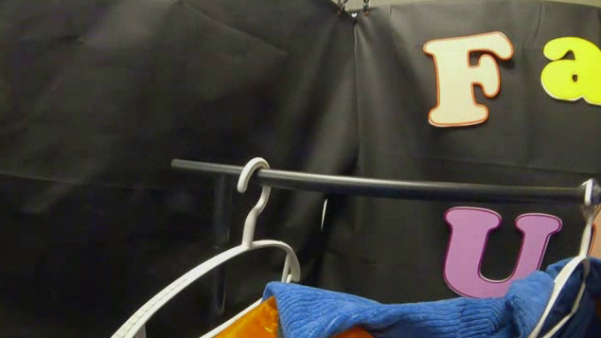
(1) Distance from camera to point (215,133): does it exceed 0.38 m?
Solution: yes
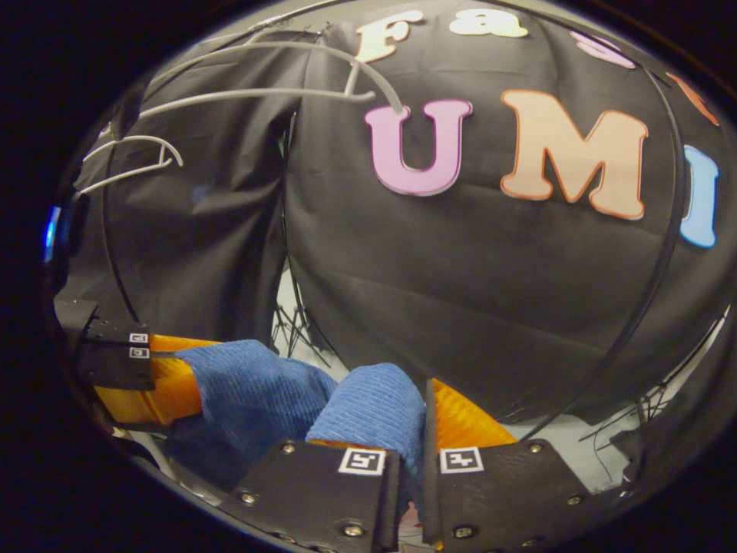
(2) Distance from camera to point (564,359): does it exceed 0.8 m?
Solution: no
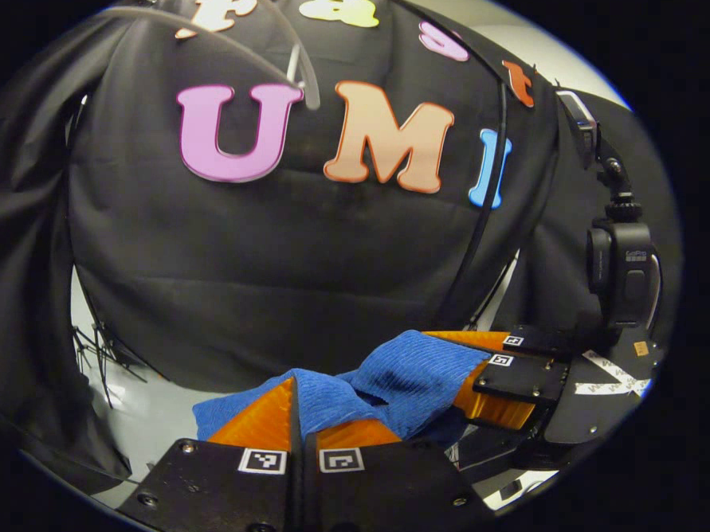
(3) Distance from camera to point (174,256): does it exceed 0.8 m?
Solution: no
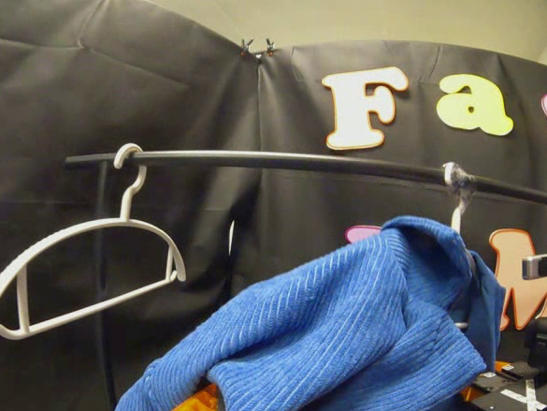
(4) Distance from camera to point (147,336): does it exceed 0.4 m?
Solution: yes
